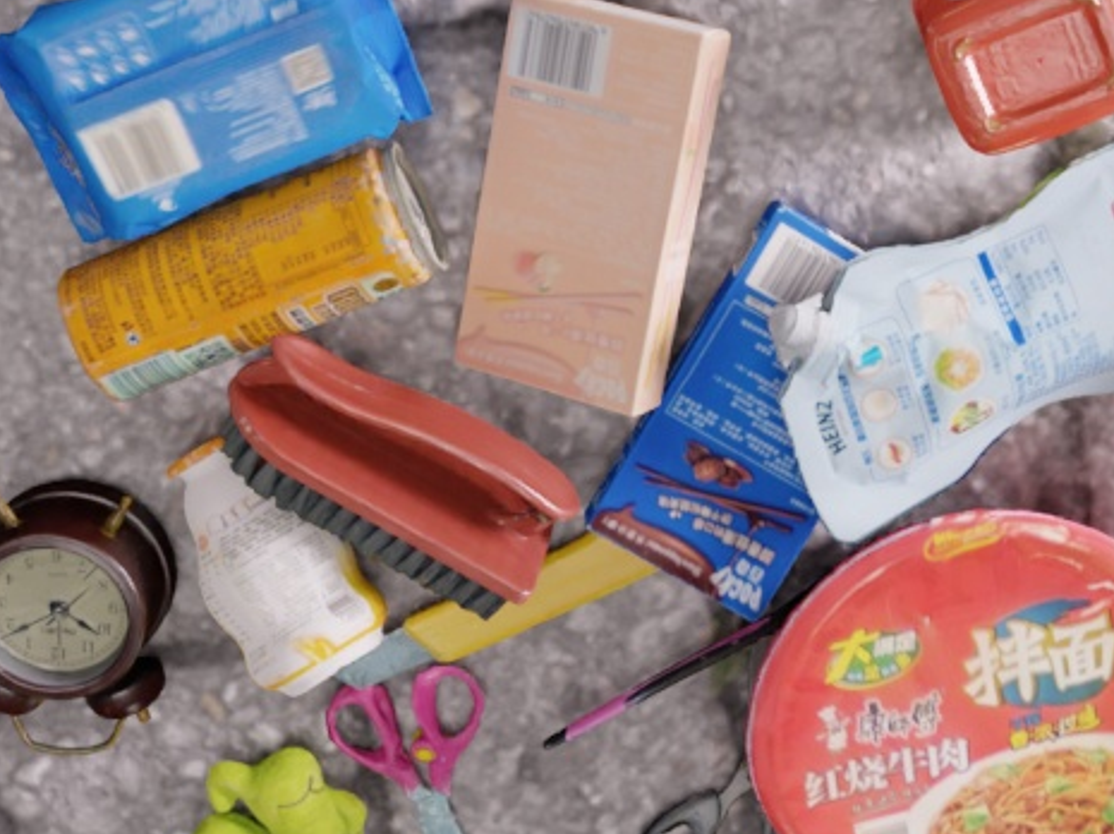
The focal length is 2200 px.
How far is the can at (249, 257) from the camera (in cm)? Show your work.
Edges: (69, 341), (422, 202)
Real span parallel to the image plane ≈ 15.1 cm
Span in pixels = sqrt((422 - 69)^2 + (341 - 202)^2) = 379 px
Distance from the camera = focal length * real span / span in pixels = 2200 * 15.1 / 379 = 87.7 cm
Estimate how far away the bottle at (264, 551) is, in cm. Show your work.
Edges: (192, 448), (336, 673)
Real span parallel to the image plane ≈ 11.0 cm
Span in pixels = sqrt((336 - 192)^2 + (673 - 448)^2) = 267 px
Distance from the camera = focal length * real span / span in pixels = 2200 * 11.0 / 267 = 90.6 cm
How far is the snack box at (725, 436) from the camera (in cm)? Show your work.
Edges: (860, 248), (669, 575)
Real span parallel to the image plane ≈ 15.8 cm
Span in pixels = sqrt((860 - 669)^2 + (575 - 248)^2) = 379 px
Distance from the camera = focal length * real span / span in pixels = 2200 * 15.8 / 379 = 91.7 cm
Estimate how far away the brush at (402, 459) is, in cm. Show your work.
Edges: (231, 384), (547, 552)
Real span parallel to the image plane ≈ 14.5 cm
Span in pixels = sqrt((547 - 231)^2 + (552 - 384)^2) = 358 px
Distance from the camera = focal length * real span / span in pixels = 2200 * 14.5 / 358 = 89.1 cm
